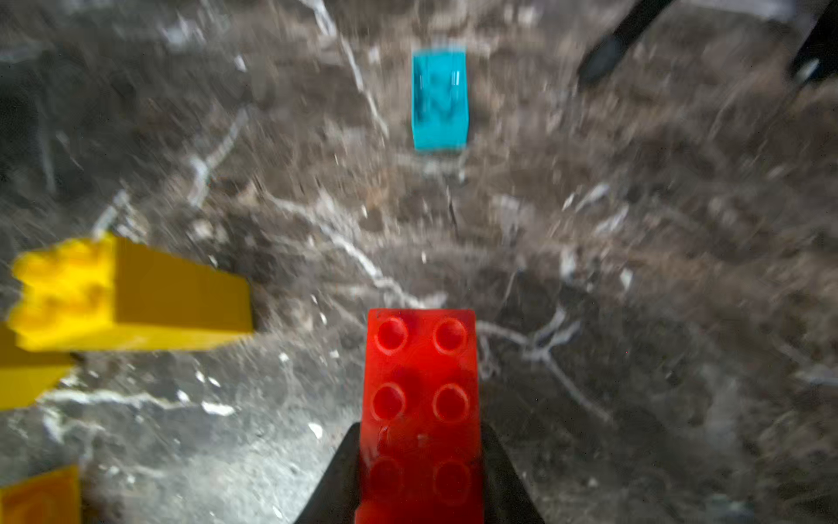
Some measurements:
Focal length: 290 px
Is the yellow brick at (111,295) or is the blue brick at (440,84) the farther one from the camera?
Of the yellow brick at (111,295) and the blue brick at (440,84), the more remote from the camera is the blue brick.
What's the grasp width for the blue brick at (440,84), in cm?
For the blue brick at (440,84), the width is 3.2 cm.
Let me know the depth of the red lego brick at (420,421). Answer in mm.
The camera sees the red lego brick at (420,421) at a depth of 75 mm.
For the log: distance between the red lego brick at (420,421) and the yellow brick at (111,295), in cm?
The estimated distance from the yellow brick at (111,295) to the red lego brick at (420,421) is 11.1 cm.
